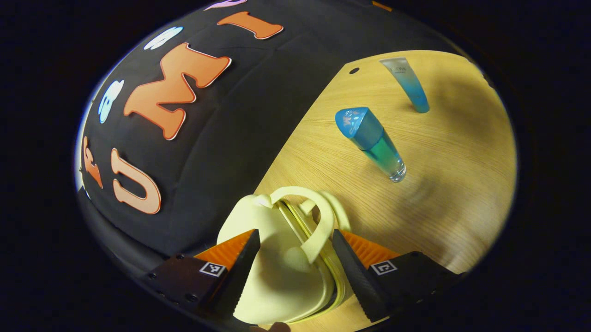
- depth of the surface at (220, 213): 23.2 in
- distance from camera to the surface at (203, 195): 20.7 in
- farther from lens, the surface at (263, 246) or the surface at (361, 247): the surface at (263, 246)
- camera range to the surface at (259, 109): 19.5 in
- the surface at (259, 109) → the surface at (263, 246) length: 19.8 in
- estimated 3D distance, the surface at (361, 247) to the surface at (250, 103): 21.6 in
